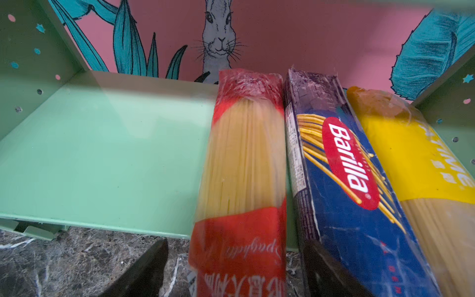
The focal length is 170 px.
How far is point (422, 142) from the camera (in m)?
0.16
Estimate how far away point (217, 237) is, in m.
0.10
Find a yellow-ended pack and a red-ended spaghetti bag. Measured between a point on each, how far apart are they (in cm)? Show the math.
Yellow-ended pack: pixel (416, 159), depth ≈ 15.3 cm
Red-ended spaghetti bag: pixel (244, 167), depth ≈ 12.3 cm
Offset in the image plane ≈ 15.9 cm
Depth offset = 15.3 - 12.3 = 3.0 cm
Total distance = √(offset in the image plane² + depth offset²) = √(15.9² + 3.0²) = 16.2 cm
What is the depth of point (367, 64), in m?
0.34
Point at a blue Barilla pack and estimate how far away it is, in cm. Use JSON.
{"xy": [347, 167], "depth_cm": 12.4}
